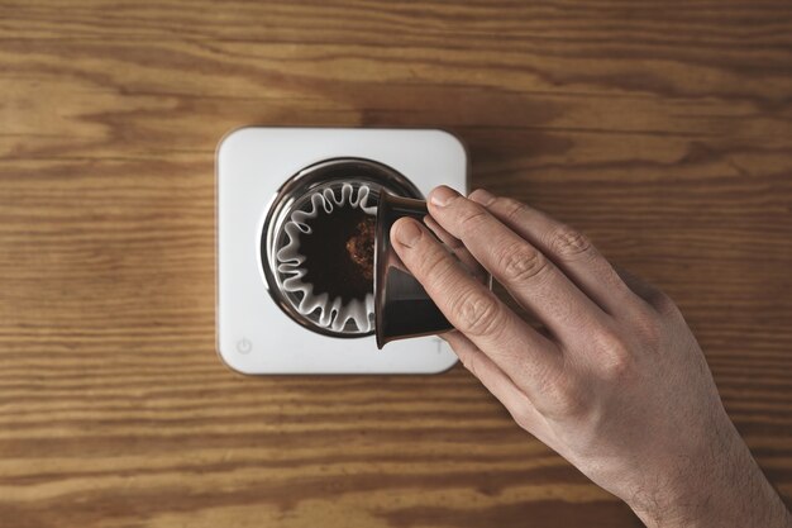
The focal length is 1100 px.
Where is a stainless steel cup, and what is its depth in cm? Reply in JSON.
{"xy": [400, 284], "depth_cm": 54.4}
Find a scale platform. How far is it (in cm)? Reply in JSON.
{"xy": [242, 236], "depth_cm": 67.1}
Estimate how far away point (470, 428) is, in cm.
70.1
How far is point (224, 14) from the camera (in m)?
0.69
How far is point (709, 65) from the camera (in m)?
0.70
